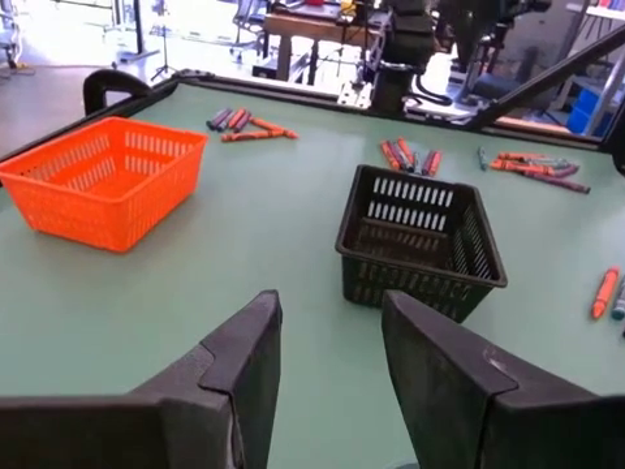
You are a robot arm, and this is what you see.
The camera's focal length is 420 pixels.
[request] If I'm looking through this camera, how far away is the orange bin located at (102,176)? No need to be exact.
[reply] 17 in
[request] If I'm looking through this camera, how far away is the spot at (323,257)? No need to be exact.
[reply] 16 in
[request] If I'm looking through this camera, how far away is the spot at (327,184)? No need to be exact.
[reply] 21 in
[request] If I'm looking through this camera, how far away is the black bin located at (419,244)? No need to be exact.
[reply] 17 in
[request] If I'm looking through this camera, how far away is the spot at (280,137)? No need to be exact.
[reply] 26 in
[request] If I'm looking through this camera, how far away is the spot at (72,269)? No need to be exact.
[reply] 14 in
